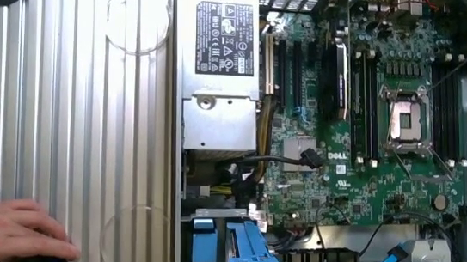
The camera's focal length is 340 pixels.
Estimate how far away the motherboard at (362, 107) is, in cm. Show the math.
Actual size ~ 29.8 cm
Edge pixels: (361, 6), (365, 224)
Apparent size = sqrt((365 - 361)**2 + (224 - 6)**2) = 218 px
Depth = focal length * actual size / apparent size = 340 * 29.8 / 218 = 46.5 cm
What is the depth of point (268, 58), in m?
0.43
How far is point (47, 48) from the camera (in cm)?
43.6
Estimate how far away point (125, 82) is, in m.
0.45
